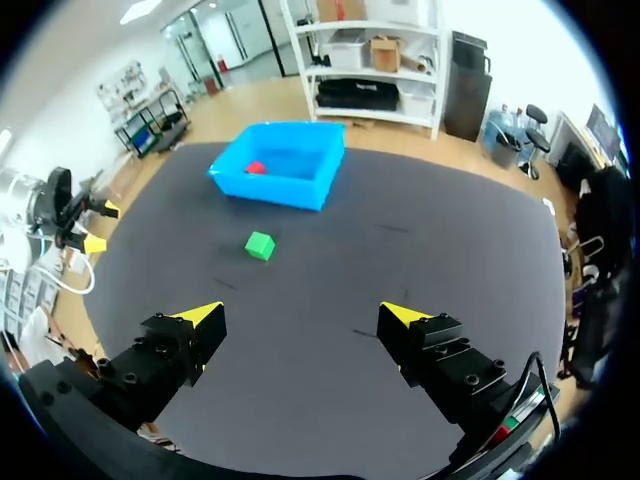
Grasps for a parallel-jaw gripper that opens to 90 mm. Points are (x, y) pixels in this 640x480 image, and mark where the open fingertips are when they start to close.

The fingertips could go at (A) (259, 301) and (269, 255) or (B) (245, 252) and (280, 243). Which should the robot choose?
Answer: B

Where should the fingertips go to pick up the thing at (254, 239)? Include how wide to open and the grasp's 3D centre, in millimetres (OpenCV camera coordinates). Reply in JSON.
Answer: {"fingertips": [[256, 270], [268, 229]], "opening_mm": 72, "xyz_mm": [-72, 25, 325]}

